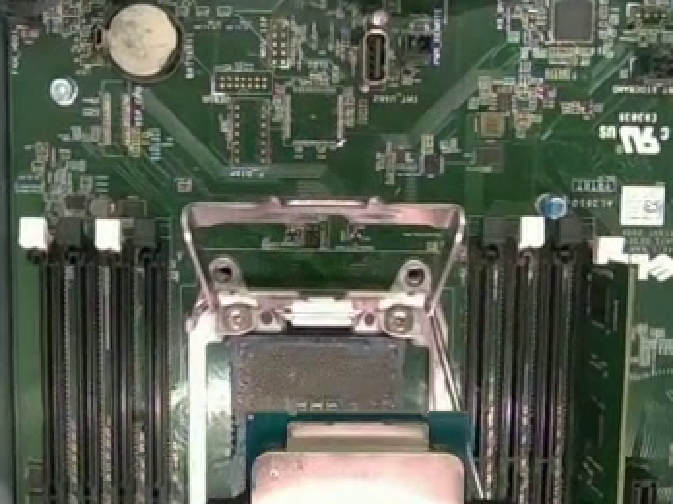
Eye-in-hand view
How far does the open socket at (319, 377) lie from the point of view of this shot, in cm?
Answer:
22.6 cm
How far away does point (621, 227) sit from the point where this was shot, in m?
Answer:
0.228 m
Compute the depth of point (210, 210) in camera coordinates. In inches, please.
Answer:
8.8 in
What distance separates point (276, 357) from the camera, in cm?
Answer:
22.5 cm
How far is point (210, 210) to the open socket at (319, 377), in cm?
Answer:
5.8 cm
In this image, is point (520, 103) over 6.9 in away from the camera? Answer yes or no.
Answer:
yes
